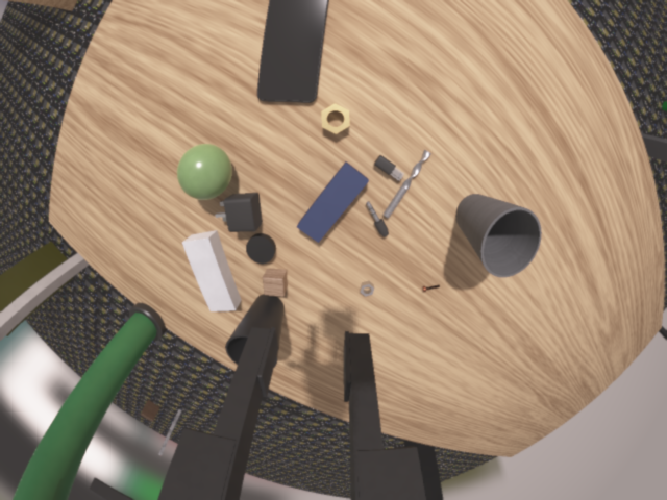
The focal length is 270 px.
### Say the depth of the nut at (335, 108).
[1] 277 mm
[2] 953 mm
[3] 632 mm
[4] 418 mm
1

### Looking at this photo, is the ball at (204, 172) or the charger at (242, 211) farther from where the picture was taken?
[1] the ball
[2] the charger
2

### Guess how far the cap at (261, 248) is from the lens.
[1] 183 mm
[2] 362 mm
2

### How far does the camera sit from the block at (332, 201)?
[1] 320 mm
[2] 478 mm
1

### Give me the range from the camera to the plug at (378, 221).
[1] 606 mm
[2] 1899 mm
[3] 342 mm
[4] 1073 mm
3

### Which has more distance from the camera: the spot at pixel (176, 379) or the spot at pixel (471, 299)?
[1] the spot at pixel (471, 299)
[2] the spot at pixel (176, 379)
2

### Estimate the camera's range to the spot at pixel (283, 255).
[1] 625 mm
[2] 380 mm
2

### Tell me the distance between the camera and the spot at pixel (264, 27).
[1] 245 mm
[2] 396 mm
1

